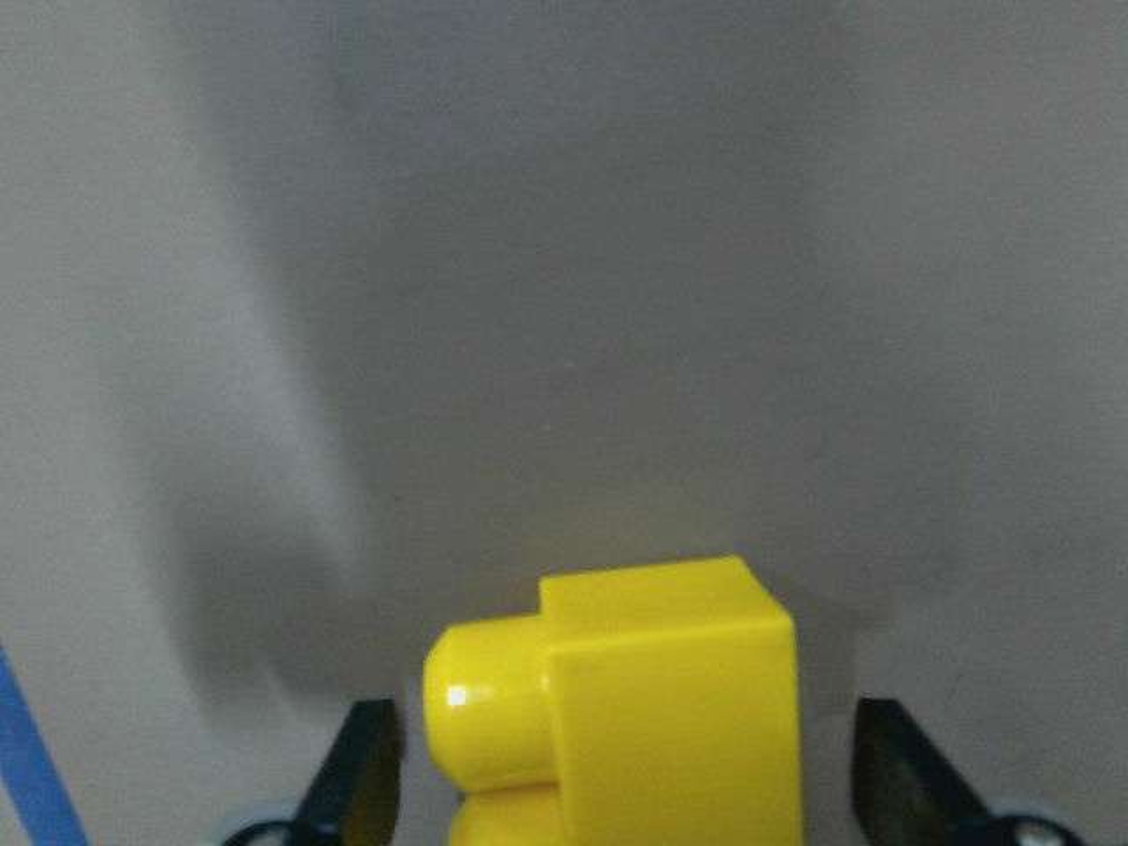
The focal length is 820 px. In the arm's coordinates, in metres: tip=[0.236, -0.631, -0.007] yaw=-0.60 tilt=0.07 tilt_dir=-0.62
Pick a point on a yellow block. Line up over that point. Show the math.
Yellow block: at (640, 700)
Spot straight below the gripper: (632, 719)
Error right in the image ≈ -0.004 m
Error up in the image ≈ 0.020 m
Image right, in the arm's axes = (cos(yaw), sin(yaw)) = (cos(-0.60), sin(-0.60)) = (0.825, -0.565)
Image up, in the arm's axes = (-sin(yaw), cos(yaw)) = (0.565, 0.825)
Move = error right · image right + error up · image up = -0.004 · (0.825, -0.565) + 0.020 · (0.565, 0.825) = (0.008, 0.019) m
Target = tip + move = (0.236, -0.631) + (0.008, 0.019) = (0.244, -0.612) m
Length of the move = √(0.008² + 0.019²) = 0.021 m
Lined up before the move (within 0.02 m)? 0.021 ≥ 0.02, so no
